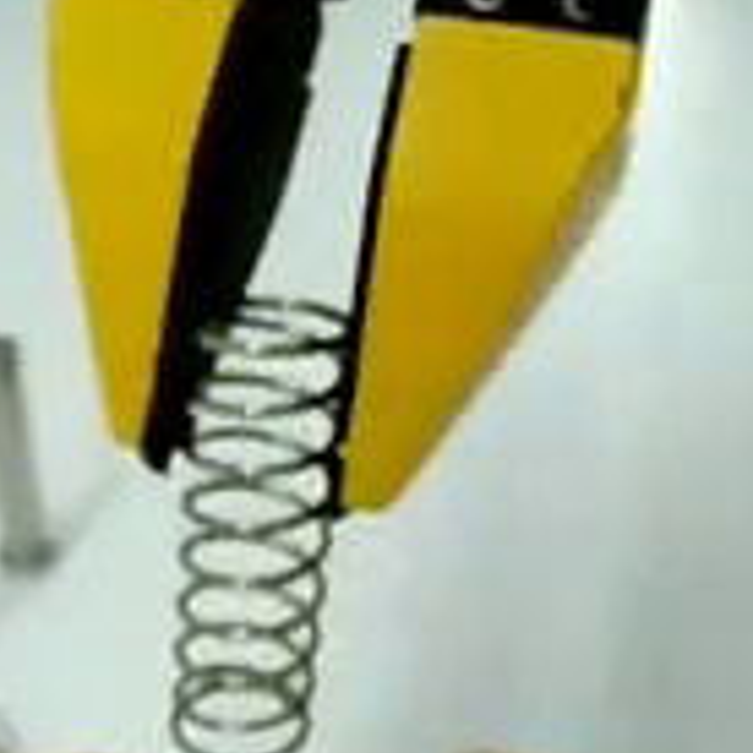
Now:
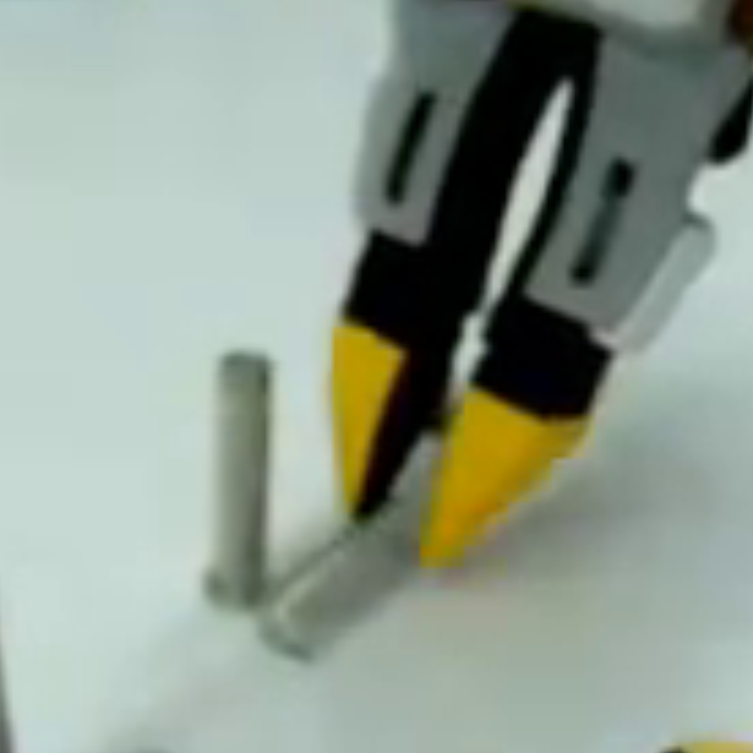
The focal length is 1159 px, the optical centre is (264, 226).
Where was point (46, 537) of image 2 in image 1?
out of view
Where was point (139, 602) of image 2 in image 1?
out of view
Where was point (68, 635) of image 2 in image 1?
out of view
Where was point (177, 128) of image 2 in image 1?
out of view
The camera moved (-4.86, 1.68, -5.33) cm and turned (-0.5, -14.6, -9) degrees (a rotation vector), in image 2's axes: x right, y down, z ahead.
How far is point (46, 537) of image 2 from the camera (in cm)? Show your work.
Same point in image 1: out of view, so can't triangulate
Depth by eye ≈ 26.9 cm
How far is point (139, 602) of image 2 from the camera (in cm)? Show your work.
Same point in image 1: out of view, so can't triangulate
Depth by eye ≈ 24.8 cm
